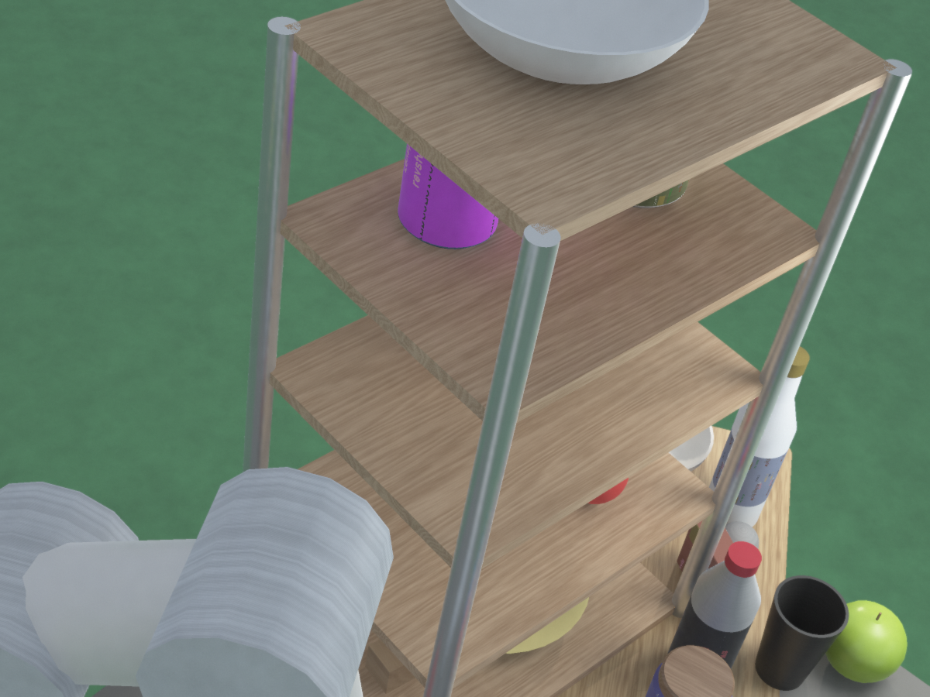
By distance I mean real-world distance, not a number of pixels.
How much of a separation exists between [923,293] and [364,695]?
2118 mm

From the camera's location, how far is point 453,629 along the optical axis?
3.580 feet

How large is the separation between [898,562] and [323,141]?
1.484 m

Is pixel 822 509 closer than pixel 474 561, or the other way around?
pixel 474 561

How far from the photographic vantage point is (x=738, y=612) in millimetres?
1309

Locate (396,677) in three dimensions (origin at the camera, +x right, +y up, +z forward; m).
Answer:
(-0.062, -0.296, 1.331)

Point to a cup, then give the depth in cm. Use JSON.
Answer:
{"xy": [793, 646], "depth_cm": 136.0}

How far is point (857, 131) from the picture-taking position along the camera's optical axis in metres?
1.071

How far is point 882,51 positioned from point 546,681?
2856mm

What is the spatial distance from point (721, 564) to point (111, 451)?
1.441 m

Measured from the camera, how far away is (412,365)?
120.2cm

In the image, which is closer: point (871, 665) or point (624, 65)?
point (624, 65)

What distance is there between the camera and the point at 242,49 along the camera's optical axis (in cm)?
341.7

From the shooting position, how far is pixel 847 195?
1100 millimetres

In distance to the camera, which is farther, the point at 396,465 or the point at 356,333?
the point at 356,333

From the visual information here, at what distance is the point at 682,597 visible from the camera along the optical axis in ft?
4.736

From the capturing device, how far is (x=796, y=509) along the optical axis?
2.625m

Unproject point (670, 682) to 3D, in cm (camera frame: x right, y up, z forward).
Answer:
(17.0, -27.7, 122.6)
